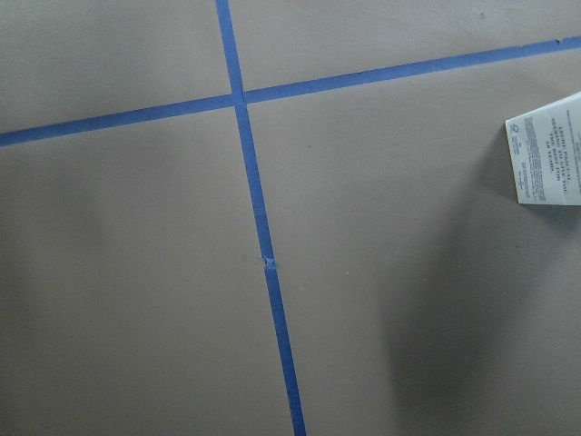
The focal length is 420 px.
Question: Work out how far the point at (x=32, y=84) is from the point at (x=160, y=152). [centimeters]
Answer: My estimate is 11.2 centimeters.

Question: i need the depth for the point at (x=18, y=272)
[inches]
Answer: Approximately 13.4 inches.

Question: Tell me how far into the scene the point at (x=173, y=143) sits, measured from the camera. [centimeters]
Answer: About 33.9 centimeters.

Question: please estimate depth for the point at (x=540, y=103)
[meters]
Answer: I'd estimate 0.348 meters.

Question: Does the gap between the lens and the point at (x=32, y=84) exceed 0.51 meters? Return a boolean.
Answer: False

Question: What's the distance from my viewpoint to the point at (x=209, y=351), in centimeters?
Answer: Its depth is about 35.1 centimeters.

